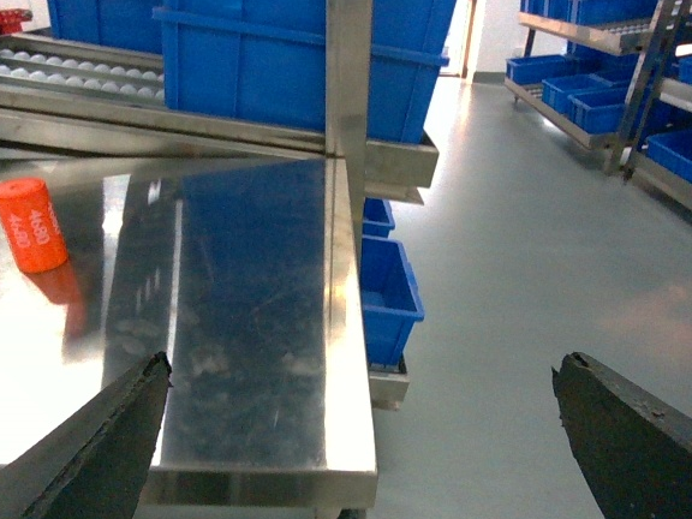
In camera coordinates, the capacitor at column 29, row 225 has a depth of 45 centimetres.
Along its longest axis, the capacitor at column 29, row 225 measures 9 centimetres.
